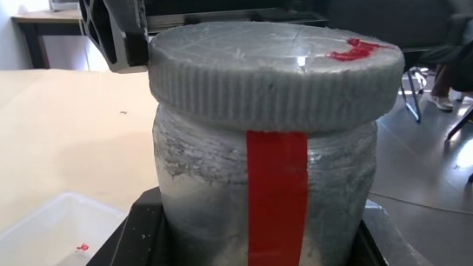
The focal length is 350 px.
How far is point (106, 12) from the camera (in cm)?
7.4
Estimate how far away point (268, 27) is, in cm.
7.5
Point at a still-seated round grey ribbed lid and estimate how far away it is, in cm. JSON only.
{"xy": [256, 76], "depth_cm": 5.2}
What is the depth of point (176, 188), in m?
0.065
